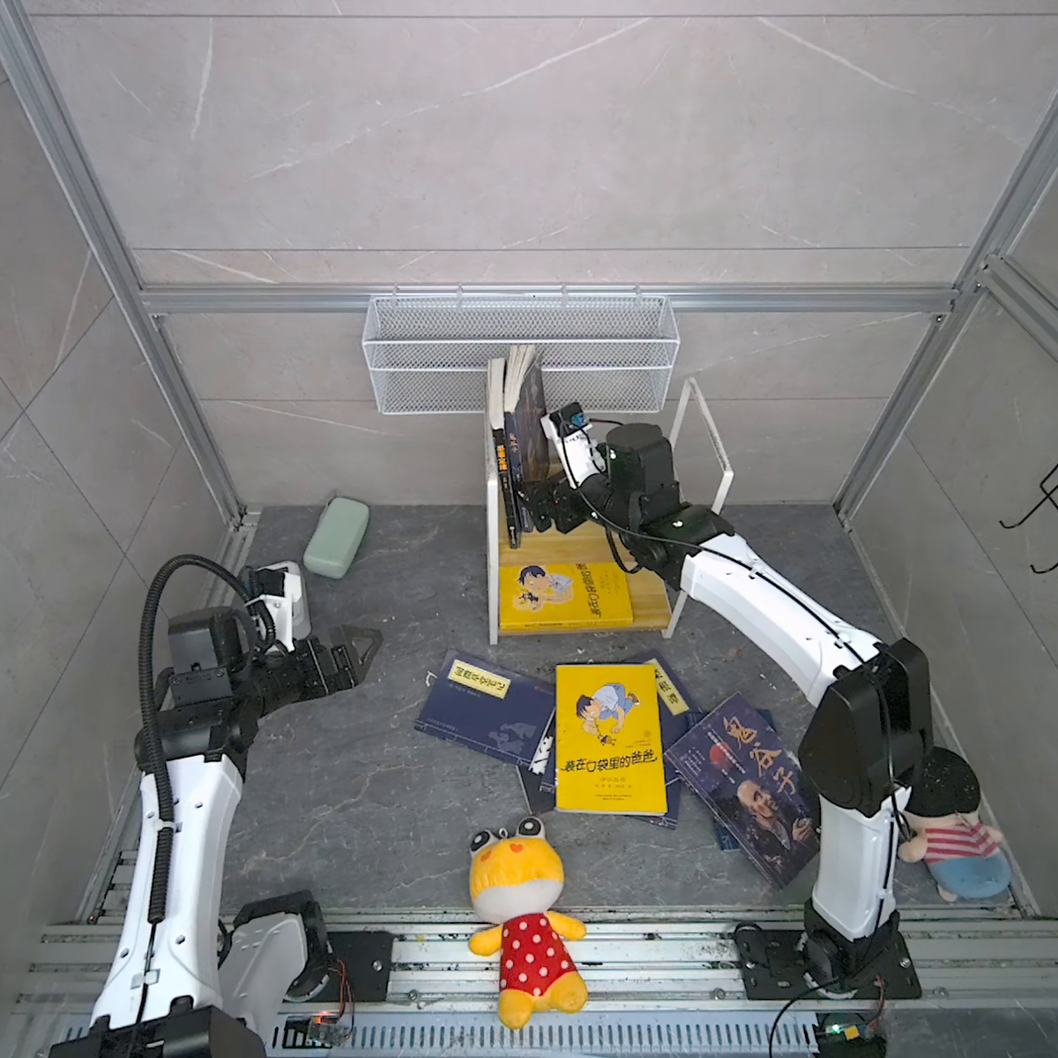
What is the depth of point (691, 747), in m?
0.875
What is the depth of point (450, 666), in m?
0.978
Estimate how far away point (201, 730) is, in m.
0.527
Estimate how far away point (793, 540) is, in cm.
119.6
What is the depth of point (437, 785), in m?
0.893
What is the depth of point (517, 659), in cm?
102.2
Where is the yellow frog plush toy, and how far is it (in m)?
(518, 876), 0.743 m
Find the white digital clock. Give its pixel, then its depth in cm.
(279, 596), 68.8 cm
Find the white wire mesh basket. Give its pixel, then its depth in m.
(422, 363), 0.904 m
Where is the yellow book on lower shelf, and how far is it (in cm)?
(566, 594), 104.6 cm
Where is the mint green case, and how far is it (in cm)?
(333, 546), 113.1 cm
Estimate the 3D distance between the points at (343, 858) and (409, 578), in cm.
46.2
